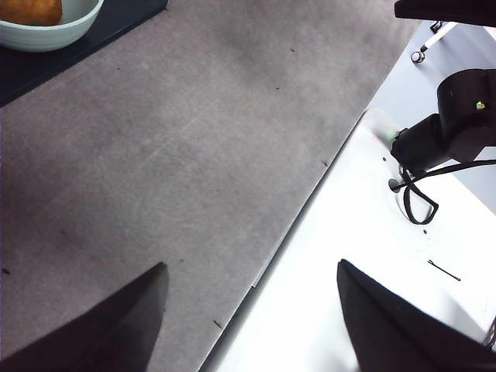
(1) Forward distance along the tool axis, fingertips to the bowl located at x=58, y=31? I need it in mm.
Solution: 183
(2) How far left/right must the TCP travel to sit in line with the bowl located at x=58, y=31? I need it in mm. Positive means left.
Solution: 147
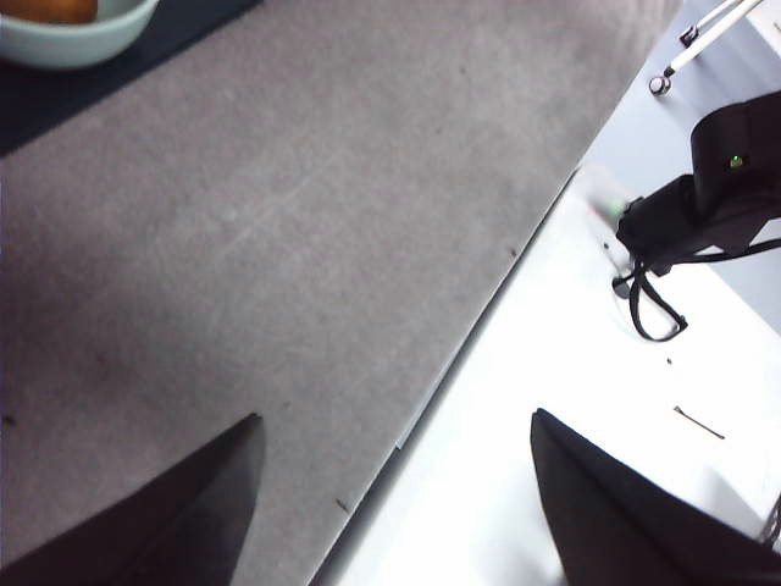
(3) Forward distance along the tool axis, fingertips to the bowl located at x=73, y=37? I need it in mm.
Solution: 175
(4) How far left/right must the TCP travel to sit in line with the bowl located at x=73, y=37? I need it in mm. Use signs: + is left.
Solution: 151
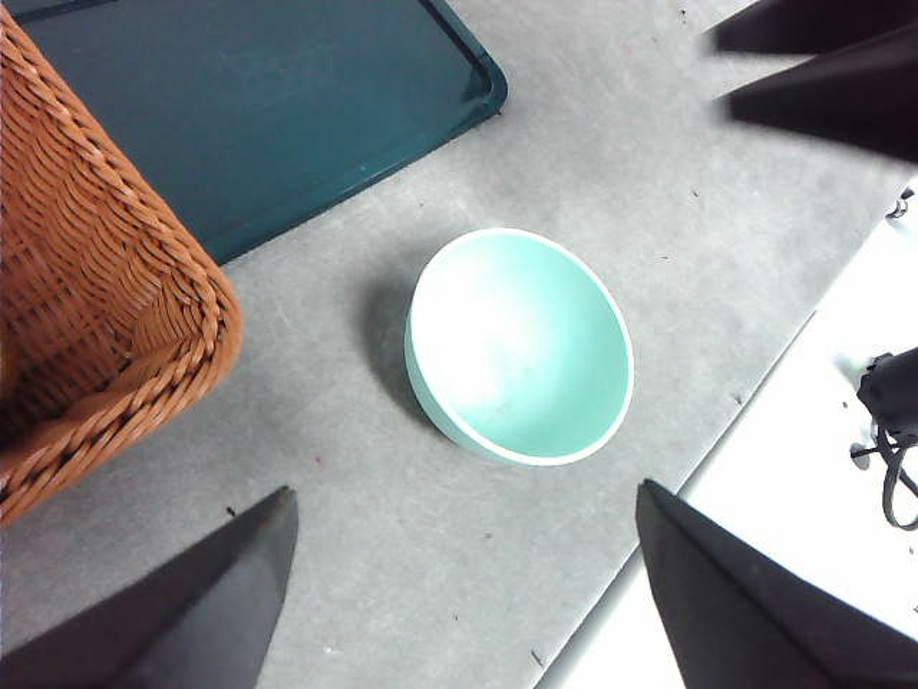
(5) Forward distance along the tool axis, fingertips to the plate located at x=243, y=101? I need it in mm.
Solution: 269
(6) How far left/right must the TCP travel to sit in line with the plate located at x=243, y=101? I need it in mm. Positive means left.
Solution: 122
